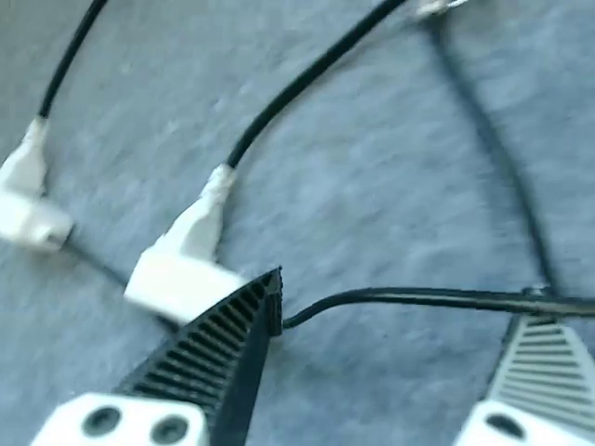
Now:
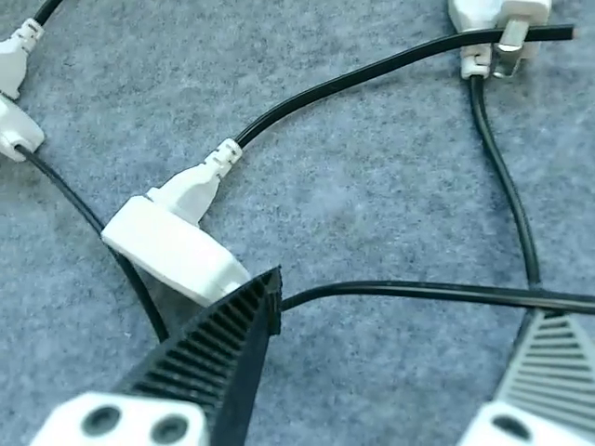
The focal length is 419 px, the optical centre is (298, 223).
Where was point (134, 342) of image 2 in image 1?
hidden
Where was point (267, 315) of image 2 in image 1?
on the gripper
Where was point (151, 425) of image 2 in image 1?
on the gripper
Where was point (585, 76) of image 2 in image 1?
out of view
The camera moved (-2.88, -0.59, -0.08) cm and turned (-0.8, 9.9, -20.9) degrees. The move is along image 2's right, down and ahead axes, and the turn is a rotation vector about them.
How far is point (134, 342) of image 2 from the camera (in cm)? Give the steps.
In image 1: hidden, so can't triangulate
Depth: about 15.1 cm
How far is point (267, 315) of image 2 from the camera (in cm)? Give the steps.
In image 1: it moves with the camera, so can't triangulate
Depth: about 11.9 cm
